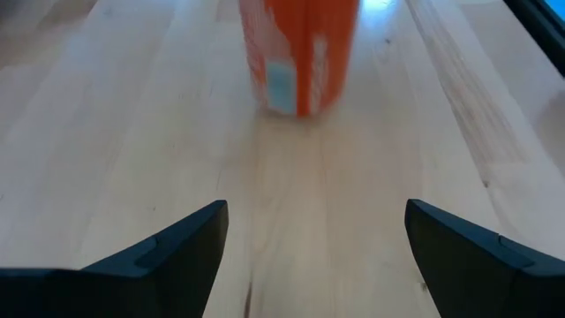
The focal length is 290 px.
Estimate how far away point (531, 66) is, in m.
0.222
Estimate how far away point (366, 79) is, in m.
0.223
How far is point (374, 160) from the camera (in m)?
0.183
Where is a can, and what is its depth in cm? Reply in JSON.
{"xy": [300, 53], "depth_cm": 15.8}
